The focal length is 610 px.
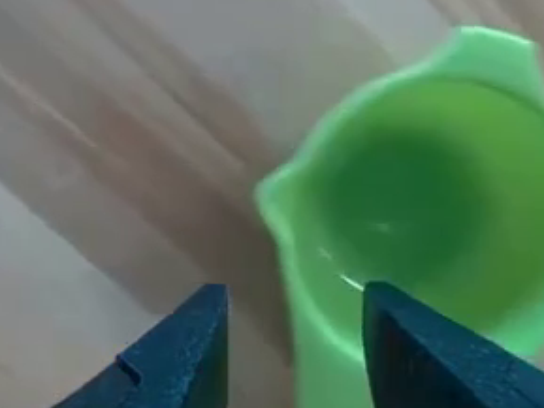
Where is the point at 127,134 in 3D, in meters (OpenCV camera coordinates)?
(-0.036, -0.017, 0.148)

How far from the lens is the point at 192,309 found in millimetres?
92

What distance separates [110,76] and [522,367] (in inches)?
4.38

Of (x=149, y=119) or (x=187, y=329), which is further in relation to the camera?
(x=149, y=119)

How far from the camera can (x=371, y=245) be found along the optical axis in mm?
153

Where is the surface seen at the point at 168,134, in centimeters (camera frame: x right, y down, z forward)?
(-2.5, -1.7, 14.9)

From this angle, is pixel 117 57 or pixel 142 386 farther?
pixel 117 57

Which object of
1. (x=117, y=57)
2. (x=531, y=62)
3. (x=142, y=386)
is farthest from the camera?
(x=117, y=57)

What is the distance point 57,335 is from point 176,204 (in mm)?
46

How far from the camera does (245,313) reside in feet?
0.52

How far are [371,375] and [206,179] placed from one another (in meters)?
0.07

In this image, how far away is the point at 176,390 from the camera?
0.07 meters

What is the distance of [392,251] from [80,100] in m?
0.09

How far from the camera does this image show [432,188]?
0.15m

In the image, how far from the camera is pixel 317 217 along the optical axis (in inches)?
5.89

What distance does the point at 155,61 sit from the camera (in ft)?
0.48

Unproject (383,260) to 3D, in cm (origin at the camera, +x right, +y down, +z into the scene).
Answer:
(2.8, 1.4, 15.4)

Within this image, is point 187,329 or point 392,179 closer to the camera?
point 187,329

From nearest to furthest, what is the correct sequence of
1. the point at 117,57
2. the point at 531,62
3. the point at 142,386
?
the point at 142,386
the point at 531,62
the point at 117,57

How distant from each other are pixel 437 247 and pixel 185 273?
2.49 inches

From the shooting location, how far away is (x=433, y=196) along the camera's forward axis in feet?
0.49

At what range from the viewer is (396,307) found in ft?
0.31

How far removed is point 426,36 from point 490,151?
3.3 cm
